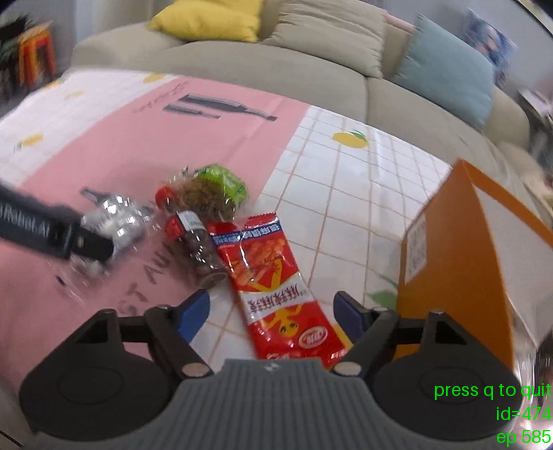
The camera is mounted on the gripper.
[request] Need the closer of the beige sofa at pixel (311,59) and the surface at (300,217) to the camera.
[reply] the surface at (300,217)
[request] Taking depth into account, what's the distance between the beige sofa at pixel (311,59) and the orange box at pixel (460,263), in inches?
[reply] 31.9 in
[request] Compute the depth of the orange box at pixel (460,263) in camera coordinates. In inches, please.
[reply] 5.3 in
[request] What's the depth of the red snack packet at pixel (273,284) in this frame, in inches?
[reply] 7.4 in
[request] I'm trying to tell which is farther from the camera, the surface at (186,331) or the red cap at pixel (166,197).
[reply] the red cap at pixel (166,197)
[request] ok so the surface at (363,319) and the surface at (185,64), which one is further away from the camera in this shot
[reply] the surface at (185,64)
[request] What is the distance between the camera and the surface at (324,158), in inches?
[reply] 13.1 in
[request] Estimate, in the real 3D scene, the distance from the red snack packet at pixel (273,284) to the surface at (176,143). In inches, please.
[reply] 8.8 in
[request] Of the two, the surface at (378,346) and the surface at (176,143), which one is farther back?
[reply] the surface at (176,143)
